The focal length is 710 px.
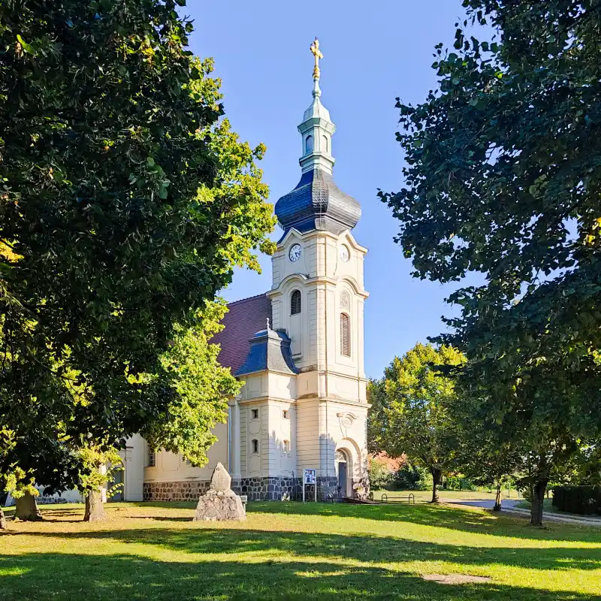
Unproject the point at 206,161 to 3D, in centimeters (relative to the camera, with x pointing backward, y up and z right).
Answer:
(-777, 152, -102)

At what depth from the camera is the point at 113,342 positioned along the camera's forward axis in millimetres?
8523

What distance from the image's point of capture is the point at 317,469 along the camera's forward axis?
121 feet

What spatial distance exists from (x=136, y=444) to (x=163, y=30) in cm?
3809

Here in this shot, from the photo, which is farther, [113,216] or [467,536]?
[467,536]

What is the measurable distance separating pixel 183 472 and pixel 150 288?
3424 centimetres

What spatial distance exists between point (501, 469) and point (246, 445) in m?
13.8

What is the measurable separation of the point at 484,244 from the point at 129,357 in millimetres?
4506

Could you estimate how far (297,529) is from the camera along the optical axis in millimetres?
20234

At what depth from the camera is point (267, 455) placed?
36.1 m

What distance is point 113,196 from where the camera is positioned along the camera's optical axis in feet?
20.4

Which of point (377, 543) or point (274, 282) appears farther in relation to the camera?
point (274, 282)

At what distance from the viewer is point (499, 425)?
29.3 ft

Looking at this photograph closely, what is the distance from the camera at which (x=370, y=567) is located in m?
13.0

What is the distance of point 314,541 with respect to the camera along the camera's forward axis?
1717 cm

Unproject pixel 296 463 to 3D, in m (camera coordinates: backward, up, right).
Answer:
(-37.72, -8.64, -0.22)

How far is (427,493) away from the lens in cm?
5353

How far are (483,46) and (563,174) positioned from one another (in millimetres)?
2323

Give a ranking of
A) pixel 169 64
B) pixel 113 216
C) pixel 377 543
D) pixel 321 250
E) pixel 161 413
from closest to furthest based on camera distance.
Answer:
pixel 113 216, pixel 169 64, pixel 161 413, pixel 377 543, pixel 321 250

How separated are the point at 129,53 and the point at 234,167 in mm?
13190

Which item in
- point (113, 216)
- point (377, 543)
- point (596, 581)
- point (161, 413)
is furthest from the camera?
point (377, 543)

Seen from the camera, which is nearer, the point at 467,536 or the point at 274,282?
the point at 467,536

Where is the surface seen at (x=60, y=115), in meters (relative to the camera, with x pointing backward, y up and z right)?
(-7.07, 1.84, -2.39)
